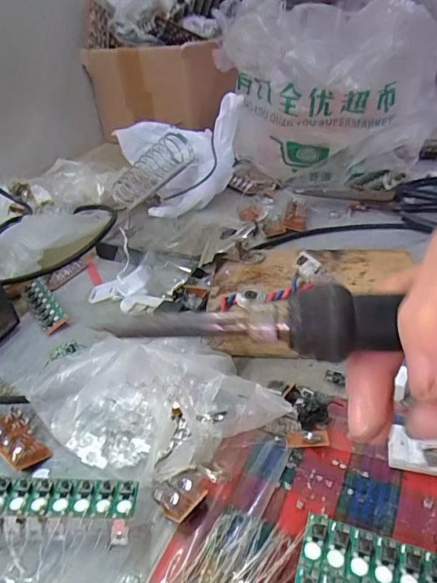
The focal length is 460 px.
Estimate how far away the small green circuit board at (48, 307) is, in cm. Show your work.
Endpoints: (28, 282), (59, 329)
True size: about 4.6 cm
Size in the image = sqrt((59 - 28)^2 + (329 - 282)^2) = 56 px
Distance = focal length * true size / size in the image = 460 * 4.6 / 56 = 37.8 cm
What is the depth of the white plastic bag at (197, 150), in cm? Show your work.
Endpoints: (118, 143), (243, 101)
True size: about 14.7 cm
Size in the image = sqrt((243 - 118)^2 + (143 - 101)^2) = 132 px
Distance = focal length * true size / size in the image = 460 * 14.7 / 132 = 51.2 cm
